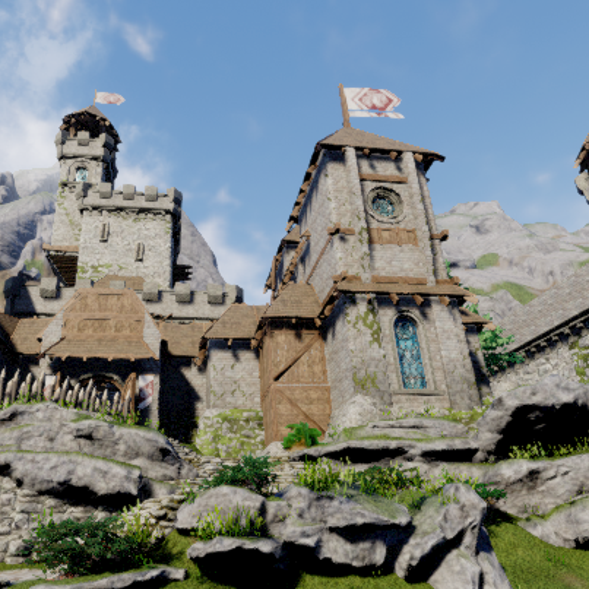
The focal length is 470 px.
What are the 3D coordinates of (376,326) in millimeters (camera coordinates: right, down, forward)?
(3752, 1624, 22478)

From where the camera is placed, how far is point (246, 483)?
1096 centimetres

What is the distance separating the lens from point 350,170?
2651 centimetres

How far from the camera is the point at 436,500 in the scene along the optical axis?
11.7 metres

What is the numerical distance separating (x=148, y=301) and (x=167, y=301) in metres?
1.74

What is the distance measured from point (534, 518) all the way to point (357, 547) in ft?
23.8

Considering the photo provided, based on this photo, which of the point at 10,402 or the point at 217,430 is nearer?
the point at 10,402

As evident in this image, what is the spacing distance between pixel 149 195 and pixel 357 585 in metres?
50.4

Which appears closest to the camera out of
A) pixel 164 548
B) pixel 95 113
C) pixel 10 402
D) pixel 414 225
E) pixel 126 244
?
pixel 164 548

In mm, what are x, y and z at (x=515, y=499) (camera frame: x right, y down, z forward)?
(7280, 6862, 15652)

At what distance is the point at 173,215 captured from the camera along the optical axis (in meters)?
54.4

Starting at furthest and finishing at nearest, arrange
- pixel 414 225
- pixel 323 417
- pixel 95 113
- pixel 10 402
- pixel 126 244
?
1. pixel 95 113
2. pixel 126 244
3. pixel 414 225
4. pixel 323 417
5. pixel 10 402

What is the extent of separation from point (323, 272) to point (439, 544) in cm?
1729

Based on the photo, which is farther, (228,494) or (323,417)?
(323,417)

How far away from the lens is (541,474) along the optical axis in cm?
1557

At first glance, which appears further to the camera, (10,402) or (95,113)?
(95,113)

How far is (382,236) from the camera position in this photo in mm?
25403

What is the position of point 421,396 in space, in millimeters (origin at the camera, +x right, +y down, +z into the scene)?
(5690, 4739, 21519)

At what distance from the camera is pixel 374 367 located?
21.4 m

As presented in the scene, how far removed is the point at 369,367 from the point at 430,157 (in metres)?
13.9

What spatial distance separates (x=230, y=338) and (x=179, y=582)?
17978mm

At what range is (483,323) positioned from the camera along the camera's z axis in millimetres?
27504

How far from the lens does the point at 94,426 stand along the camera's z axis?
50.9ft
